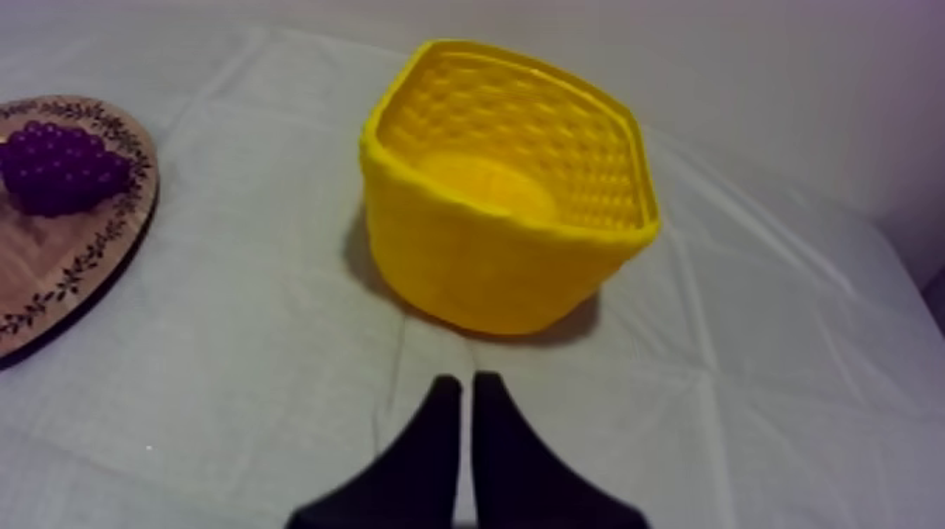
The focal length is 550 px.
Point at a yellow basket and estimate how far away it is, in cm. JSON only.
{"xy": [516, 239], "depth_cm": 27.2}
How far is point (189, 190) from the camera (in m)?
0.36
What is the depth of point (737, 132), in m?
0.65
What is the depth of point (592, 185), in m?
0.43
